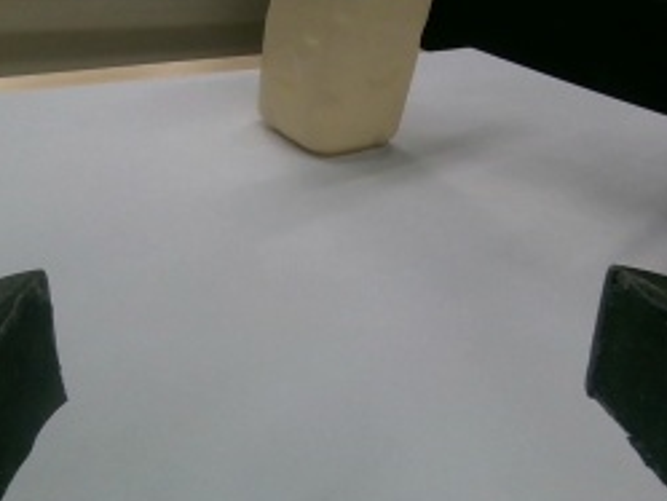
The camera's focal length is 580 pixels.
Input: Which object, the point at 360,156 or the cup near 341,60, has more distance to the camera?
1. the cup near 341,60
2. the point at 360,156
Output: 2.
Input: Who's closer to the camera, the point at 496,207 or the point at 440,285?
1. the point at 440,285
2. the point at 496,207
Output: 1.
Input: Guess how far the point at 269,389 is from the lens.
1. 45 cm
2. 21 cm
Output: 2.
